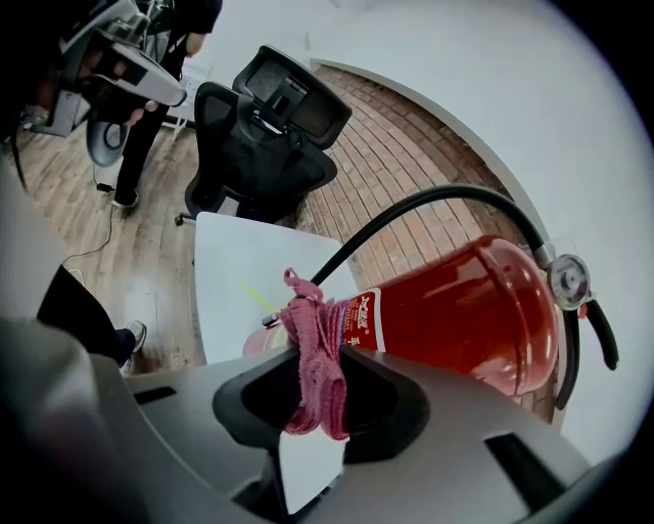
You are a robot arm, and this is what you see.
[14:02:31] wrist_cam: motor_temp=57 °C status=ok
What's the camera's distance to the black hose at pixel 427,194? Round it. Write numbers in words.
Answer:
twelve centimetres
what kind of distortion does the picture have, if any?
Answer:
strong fisheye distortion, dark corners
What's the depth of the spot at pixel 364,312 in this frame? Round it. Write numbers in words.
Answer:
twelve centimetres
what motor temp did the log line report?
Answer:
57 °C
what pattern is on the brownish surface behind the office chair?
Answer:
a brick pattern
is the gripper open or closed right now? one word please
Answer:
closed
